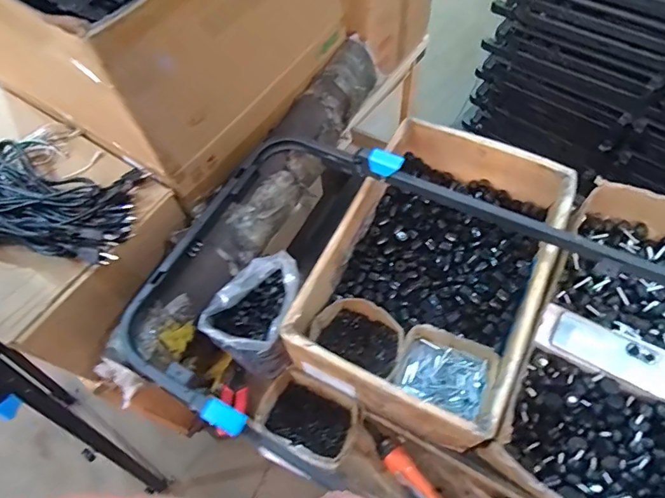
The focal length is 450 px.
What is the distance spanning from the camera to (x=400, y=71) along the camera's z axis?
4.322 ft

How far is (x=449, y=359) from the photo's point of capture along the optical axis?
812 millimetres

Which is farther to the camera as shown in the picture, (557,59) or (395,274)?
(557,59)

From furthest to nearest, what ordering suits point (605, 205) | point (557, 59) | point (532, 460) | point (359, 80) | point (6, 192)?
point (557, 59), point (359, 80), point (605, 205), point (6, 192), point (532, 460)

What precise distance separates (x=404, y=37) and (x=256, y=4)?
592 millimetres

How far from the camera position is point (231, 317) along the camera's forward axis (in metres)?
0.799

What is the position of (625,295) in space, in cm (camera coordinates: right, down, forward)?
(56.0, 8.9, 86.0)

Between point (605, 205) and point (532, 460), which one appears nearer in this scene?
point (532, 460)

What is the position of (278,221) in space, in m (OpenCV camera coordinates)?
(-0.104, -0.053, 0.872)

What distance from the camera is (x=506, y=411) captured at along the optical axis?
66.0cm

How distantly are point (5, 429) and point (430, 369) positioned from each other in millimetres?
1475

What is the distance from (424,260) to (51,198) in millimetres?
696

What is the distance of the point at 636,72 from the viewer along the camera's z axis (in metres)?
1.275

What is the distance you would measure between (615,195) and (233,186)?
734 mm

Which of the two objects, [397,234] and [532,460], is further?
[397,234]

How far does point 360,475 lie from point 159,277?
1.660 ft

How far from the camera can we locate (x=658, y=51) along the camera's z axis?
1206 millimetres

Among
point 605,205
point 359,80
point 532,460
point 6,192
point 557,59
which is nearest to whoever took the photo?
point 532,460

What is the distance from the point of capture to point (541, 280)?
0.718 metres

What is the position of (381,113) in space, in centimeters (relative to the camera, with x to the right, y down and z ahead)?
(15.6, -42.9, 142.5)

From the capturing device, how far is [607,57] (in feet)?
4.289

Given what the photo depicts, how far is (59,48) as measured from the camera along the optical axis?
0.914 meters

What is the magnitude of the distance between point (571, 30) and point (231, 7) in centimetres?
110.3
